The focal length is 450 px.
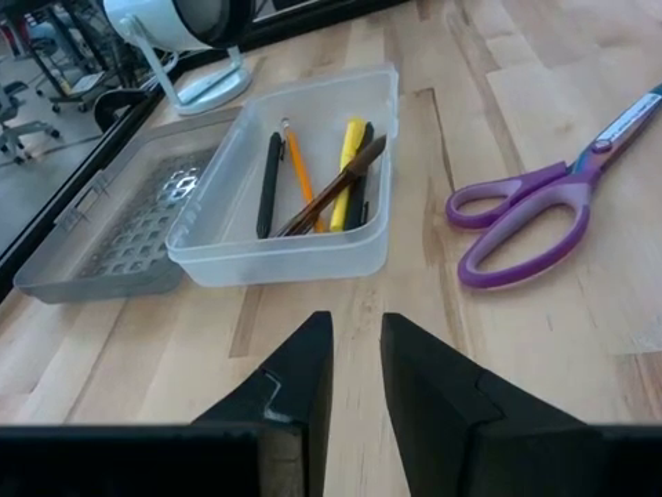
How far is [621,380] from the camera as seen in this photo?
177 millimetres

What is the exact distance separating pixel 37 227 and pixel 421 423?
0.429 metres

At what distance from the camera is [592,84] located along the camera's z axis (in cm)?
33.1

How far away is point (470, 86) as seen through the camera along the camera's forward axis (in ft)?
1.259

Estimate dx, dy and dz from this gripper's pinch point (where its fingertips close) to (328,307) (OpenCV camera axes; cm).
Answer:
(-0.8, 1.3, 14.0)

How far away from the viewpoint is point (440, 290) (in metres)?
0.236

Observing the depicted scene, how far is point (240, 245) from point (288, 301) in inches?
1.71

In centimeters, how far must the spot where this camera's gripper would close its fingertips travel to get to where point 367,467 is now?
9.9

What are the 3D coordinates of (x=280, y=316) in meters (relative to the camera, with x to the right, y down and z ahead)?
(-0.029, 0.039, 0.256)

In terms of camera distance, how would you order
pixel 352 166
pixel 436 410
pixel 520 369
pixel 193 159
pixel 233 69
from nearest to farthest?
pixel 436 410 < pixel 520 369 < pixel 352 166 < pixel 193 159 < pixel 233 69

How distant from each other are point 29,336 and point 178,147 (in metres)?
0.226

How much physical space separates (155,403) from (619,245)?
0.829ft

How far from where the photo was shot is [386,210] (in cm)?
25.4

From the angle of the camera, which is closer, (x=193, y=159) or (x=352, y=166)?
(x=352, y=166)

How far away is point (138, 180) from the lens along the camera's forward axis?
1.416 ft

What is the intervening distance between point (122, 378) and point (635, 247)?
28.4 centimetres

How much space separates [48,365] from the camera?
0.285m

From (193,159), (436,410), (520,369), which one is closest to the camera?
(436,410)

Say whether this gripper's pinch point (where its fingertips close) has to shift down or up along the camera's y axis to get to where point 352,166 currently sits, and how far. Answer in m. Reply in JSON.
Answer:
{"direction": "up", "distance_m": 0.077}

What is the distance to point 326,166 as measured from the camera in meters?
0.351

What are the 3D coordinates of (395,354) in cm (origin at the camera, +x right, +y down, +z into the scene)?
(1.3, 2.1, 8.9)

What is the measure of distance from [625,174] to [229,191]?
0.258m

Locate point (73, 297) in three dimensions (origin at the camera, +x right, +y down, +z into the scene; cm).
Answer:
(-18.1, 3.4, 30.5)

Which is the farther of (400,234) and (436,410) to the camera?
(400,234)

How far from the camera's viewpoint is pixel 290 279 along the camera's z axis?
266mm

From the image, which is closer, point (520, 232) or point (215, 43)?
point (520, 232)

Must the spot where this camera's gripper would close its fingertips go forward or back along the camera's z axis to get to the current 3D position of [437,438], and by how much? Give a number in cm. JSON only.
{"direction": "back", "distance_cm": 4.0}
